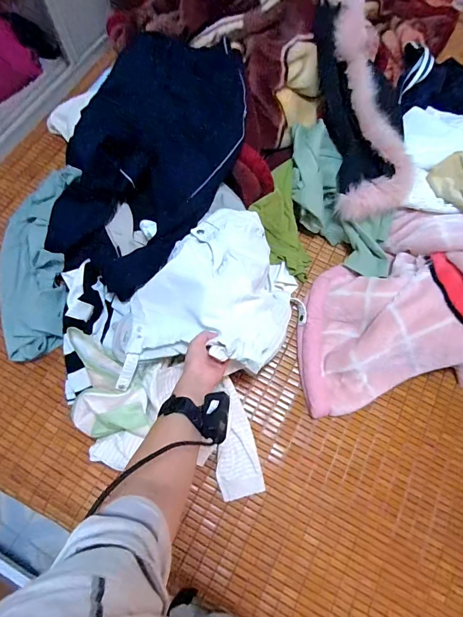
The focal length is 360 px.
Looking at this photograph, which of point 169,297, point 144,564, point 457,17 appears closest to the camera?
point 144,564

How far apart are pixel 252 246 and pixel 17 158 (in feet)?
2.500

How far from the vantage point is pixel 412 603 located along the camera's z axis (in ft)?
2.233

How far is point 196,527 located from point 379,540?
369 mm

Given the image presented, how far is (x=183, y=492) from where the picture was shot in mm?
408

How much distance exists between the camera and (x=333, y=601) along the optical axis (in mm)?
672

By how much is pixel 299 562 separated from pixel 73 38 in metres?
2.186

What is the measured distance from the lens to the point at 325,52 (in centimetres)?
85.6

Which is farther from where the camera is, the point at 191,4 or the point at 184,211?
the point at 191,4

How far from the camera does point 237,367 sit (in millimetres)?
740

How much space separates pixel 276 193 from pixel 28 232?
614 mm

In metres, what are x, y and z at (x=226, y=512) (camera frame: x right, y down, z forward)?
(-0.010, 0.412, 0.718)

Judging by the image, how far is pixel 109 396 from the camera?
691mm

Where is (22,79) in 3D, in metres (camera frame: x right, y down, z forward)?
(-0.991, -1.092, 1.689)

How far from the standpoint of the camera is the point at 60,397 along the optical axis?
2.553ft

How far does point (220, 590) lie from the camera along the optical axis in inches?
26.35

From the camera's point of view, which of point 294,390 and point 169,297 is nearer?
point 169,297

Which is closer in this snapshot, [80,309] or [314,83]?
[80,309]

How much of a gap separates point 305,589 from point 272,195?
82.5 centimetres

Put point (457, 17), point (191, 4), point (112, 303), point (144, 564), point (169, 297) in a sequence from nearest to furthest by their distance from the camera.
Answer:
point (144, 564), point (169, 297), point (112, 303), point (191, 4), point (457, 17)

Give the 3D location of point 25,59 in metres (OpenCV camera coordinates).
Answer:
(-0.961, -1.164, 1.658)

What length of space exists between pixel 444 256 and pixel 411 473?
0.471 meters

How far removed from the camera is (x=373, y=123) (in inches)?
34.70
